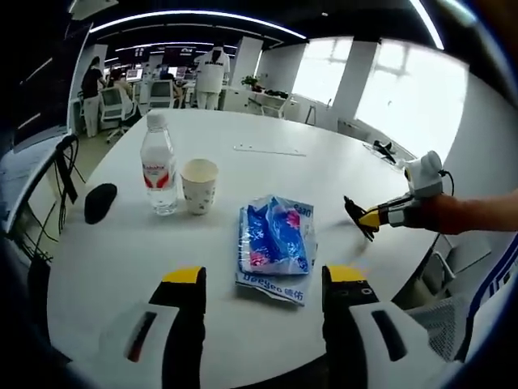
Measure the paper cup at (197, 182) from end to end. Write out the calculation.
Real size ≈ 9.9 cm
Endpoints: (193, 213), (201, 158)
Size in pixels = sqrt((201 - 193)^2 + (213 - 158)^2) = 56 px
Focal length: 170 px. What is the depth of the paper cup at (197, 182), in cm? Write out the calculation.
Depth = focal length * real size / size in pixels = 170 * 9.9 / 56 = 30.1 cm
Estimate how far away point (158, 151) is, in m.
0.200
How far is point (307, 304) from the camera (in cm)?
20.7
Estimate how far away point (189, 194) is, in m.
0.259
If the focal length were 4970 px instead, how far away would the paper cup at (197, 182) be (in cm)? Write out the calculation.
Depth = focal length * real size / size in pixels = 4970 * 9.9 / 56 = 878.6 cm
